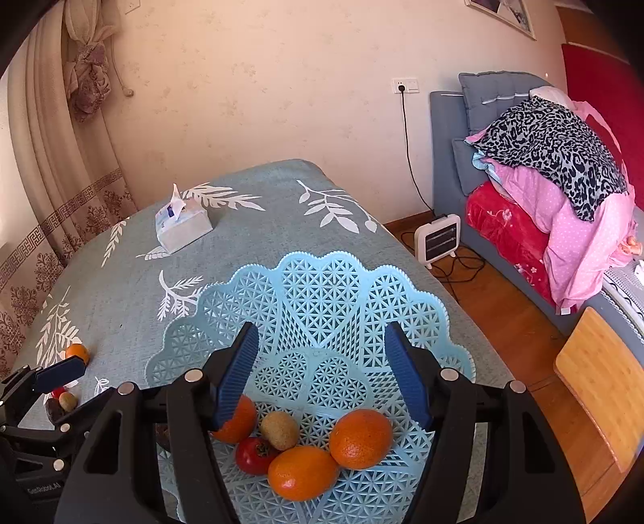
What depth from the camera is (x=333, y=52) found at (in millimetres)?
869

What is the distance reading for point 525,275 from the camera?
869 millimetres

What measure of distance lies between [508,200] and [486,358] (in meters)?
1.183

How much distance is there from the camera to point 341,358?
182 millimetres

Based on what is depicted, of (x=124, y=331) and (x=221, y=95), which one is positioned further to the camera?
(x=221, y=95)

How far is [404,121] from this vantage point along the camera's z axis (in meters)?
1.159

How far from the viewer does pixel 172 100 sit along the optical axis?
0.803 m

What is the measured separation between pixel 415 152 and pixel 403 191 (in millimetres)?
258

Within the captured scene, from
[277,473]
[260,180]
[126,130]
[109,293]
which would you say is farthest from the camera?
[126,130]

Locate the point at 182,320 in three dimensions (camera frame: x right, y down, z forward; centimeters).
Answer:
(-11.2, 4.6, 17.7)

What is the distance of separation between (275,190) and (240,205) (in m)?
0.076

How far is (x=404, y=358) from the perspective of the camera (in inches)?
3.44

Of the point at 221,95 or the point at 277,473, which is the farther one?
the point at 221,95

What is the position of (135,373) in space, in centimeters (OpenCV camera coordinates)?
(-20.1, 11.9, 19.7)

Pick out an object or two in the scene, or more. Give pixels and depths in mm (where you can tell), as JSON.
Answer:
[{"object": "kiwi", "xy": [280, 429], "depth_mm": 127}, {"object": "red fruit", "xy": [254, 454], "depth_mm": 116}, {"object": "small white heater", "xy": [438, 239], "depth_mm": 1202}, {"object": "wooden stool", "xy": [600, 379]}, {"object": "light blue lattice basket", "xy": [322, 290], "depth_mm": 201}]

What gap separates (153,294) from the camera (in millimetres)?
294

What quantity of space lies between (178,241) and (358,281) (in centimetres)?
32.0

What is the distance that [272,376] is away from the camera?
0.594 ft
